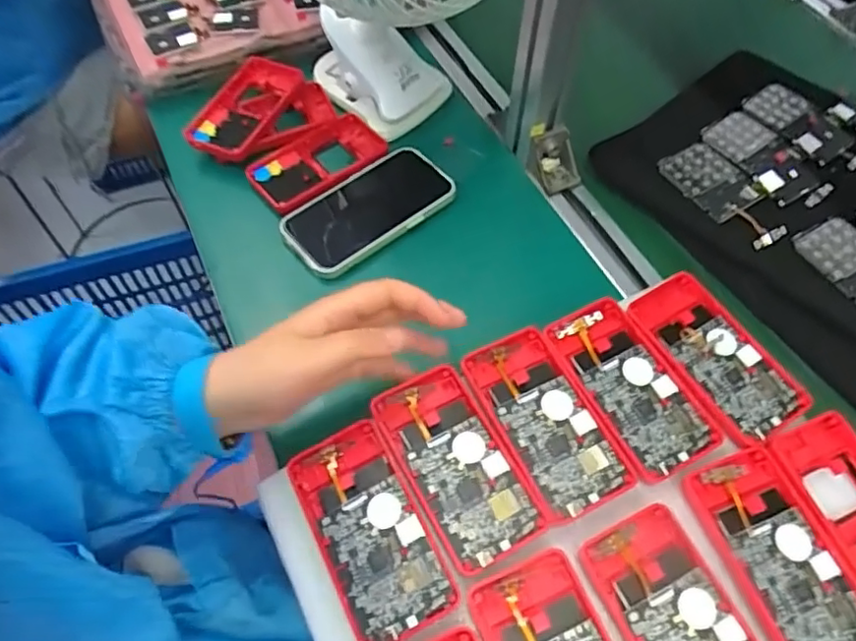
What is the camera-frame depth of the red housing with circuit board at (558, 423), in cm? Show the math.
Edges: (493, 342), (599, 503)
Physical size across the line of sight ≈ 12.2 cm
Size in pixels = √((599 - 493)² + (503 - 342)²) = 193 px
Focal length ≈ 610 px
Depth = focal length × physical size / size in pixels = 610 × 12.2 / 193 = 38.6 cm
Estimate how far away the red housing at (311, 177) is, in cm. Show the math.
Edges: (259, 195), (371, 128)
Physical size across the line of sight ≈ 11.9 cm
Size in pixels = √((371 - 259)² + (195 - 128)²) = 131 px
Depth = focal length × physical size / size in pixels = 610 × 11.9 / 131 = 55.4 cm
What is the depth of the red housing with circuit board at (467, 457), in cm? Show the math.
Edges: (409, 380), (507, 553)
Physical size across the line of sight ≈ 12.2 cm
Size in pixels = √((507 - 409)² + (553 - 380)²) = 199 px
Depth = focal length × physical size / size in pixels = 610 × 12.2 / 199 = 37.4 cm
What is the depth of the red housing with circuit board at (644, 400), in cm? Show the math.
Edges: (581, 308), (689, 465)
Physical size across the line of sight ≈ 12.5 cm
Size in pixels = √((689 - 581)² + (465 - 308)²) = 191 px
Depth = focal length × physical size / size in pixels = 610 × 12.5 / 191 = 39.9 cm
